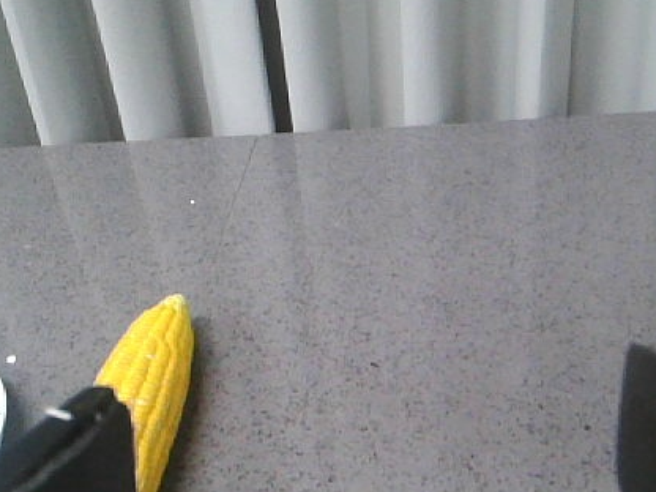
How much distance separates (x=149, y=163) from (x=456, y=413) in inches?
17.24

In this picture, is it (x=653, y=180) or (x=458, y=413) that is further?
(x=653, y=180)

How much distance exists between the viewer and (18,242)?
641mm

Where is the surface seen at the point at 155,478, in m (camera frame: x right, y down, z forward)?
(-0.082, 0.111, 0.381)

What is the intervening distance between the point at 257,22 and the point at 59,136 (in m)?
0.238

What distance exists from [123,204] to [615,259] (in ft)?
1.337

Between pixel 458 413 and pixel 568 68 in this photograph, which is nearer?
pixel 458 413

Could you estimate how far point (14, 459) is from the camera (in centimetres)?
9.3

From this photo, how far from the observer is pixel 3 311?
21.98 inches

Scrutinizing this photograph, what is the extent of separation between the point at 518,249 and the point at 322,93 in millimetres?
303

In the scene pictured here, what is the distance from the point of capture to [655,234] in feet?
1.853

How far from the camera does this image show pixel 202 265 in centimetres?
58.6

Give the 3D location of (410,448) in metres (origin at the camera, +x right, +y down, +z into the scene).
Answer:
(0.044, 0.107, 0.413)

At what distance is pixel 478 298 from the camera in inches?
20.38

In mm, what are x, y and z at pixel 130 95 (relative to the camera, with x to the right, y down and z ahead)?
(-198, -151, 787)

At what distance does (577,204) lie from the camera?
61.3 centimetres

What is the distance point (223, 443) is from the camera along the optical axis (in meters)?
0.429

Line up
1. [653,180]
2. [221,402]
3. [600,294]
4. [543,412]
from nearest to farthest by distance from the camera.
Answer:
[543,412]
[221,402]
[600,294]
[653,180]

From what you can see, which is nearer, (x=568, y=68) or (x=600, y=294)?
(x=600, y=294)

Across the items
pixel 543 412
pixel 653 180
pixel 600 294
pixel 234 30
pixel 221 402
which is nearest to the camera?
pixel 543 412

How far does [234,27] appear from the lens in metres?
0.739

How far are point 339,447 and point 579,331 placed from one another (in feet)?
0.560

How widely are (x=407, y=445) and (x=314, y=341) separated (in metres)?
0.107
